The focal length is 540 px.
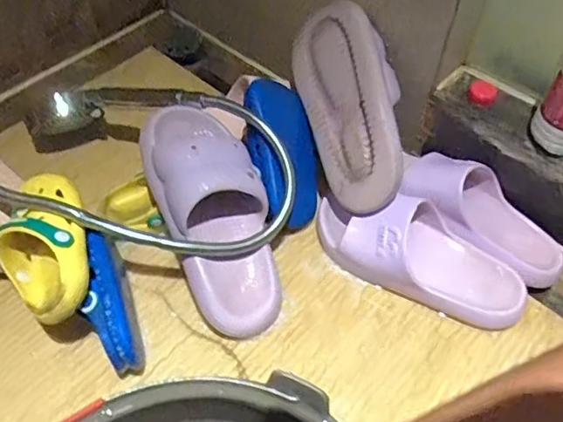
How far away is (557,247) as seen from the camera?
2.138 ft

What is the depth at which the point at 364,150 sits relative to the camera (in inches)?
23.25

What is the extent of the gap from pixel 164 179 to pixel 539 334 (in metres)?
0.43

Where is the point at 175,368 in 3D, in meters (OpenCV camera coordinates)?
(-0.109, 0.161, 0.553)

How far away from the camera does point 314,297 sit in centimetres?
60.2

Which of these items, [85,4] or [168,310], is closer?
[168,310]

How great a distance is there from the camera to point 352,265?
61.0 centimetres

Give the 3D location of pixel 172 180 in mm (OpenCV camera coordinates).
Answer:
(-115, -32, 569)

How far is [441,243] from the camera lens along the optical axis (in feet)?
1.95

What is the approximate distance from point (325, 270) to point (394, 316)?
91mm

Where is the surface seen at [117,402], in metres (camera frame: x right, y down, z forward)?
(-0.110, 0.128, 0.362)

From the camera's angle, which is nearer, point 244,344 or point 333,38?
point 244,344

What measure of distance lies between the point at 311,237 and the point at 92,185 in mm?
294

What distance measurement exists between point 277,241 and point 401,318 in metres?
0.17

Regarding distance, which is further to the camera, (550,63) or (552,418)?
(550,63)

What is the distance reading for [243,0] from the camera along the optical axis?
0.84m

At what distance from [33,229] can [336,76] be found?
1.205 feet

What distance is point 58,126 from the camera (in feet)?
2.27

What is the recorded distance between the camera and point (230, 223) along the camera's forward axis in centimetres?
59.2

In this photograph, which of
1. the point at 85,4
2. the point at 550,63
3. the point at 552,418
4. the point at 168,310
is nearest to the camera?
the point at 552,418

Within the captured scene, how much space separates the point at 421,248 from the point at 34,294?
1.297ft

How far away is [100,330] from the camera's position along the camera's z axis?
0.52 m

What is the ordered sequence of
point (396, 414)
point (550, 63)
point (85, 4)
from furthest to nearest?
point (85, 4) → point (550, 63) → point (396, 414)
